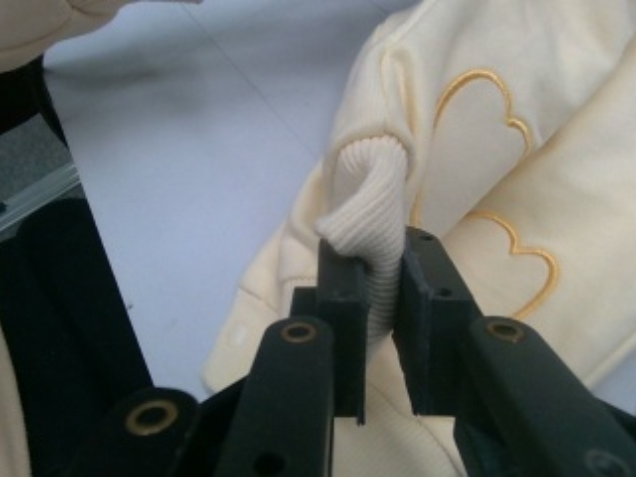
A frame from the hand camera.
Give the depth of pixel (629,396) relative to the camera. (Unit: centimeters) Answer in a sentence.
The estimated depth of pixel (629,396) from the camera is 12.7 cm.
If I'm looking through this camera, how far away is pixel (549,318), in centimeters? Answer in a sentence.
The camera sees pixel (549,318) at a depth of 13.3 cm.
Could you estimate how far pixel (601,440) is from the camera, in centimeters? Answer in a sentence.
Looking through the camera, pixel (601,440) is about 4.9 cm away.
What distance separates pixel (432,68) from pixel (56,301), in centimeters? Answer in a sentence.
The 3D distance between pixel (432,68) and pixel (56,301) comes to 27.9 cm.
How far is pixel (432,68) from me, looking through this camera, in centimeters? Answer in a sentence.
The range from the camera to pixel (432,68) is 14.4 cm.
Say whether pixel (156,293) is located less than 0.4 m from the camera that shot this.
Yes.
